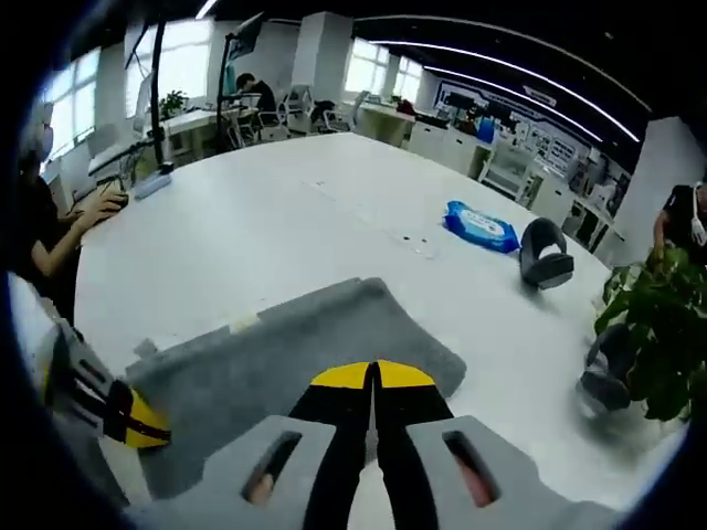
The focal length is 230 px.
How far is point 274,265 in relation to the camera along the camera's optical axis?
0.31 metres

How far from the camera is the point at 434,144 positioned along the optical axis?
2.38 metres

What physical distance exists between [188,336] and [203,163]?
0.62m

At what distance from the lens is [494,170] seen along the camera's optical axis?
213.6cm

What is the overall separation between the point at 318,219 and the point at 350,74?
18.240ft

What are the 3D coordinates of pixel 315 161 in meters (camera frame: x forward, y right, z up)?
(0.651, -0.152, 0.291)

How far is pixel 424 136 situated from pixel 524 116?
4080mm

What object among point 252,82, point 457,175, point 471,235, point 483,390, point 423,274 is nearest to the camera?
point 483,390

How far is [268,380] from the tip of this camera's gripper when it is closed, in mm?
137

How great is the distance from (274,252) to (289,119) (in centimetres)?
422.6

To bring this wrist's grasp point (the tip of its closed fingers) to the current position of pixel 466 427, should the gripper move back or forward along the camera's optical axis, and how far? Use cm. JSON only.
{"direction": "back", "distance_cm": 7.8}

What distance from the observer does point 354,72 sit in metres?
4.14

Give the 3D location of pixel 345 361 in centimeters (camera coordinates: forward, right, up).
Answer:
(22.1, -2.1, -10.6)

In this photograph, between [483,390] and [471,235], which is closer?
[483,390]

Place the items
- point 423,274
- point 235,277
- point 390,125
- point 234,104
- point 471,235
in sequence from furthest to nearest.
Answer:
point 390,125
point 234,104
point 471,235
point 423,274
point 235,277

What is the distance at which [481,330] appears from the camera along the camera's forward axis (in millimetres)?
281

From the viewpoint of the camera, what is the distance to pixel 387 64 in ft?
15.09

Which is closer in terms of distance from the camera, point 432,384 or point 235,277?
point 432,384

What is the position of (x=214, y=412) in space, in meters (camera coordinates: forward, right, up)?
(0.147, -0.141, -0.144)

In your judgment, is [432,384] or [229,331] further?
[229,331]

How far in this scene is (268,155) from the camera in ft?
2.18

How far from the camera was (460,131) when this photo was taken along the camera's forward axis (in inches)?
101.11

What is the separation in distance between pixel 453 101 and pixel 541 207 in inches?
173.74

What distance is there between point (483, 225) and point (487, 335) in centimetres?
27.3

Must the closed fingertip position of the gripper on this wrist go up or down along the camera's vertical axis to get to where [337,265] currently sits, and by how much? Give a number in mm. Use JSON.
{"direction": "up", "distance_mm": 45}

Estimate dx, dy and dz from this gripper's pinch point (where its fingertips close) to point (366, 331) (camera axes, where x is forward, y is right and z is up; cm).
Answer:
(12.7, -1.1, -2.8)

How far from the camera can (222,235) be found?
338 millimetres
